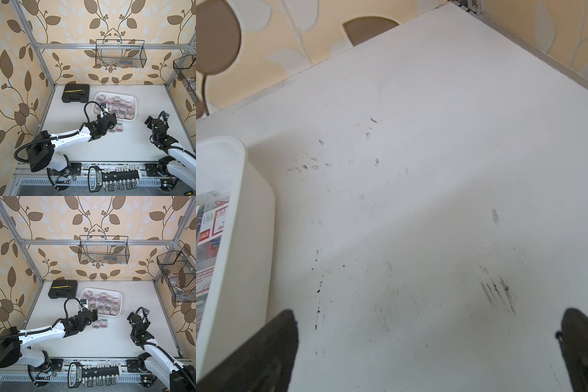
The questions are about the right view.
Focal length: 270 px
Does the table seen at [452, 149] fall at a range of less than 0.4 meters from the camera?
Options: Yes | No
Yes
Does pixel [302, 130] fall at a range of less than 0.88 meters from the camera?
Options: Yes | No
Yes
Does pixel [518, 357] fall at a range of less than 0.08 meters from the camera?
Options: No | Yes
No
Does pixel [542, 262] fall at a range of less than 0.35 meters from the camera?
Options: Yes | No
Yes
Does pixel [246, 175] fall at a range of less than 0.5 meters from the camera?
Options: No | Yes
Yes
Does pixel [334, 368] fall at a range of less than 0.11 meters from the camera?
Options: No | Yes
No
